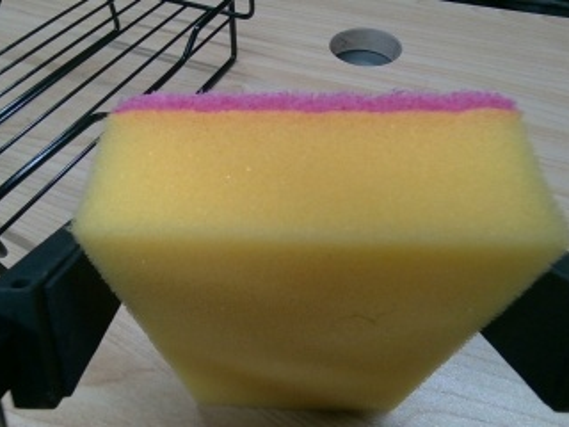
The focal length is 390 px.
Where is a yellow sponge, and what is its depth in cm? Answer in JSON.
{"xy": [319, 249], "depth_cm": 5.4}
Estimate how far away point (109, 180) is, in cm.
5.4
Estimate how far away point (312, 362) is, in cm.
9.3
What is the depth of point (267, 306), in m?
0.069
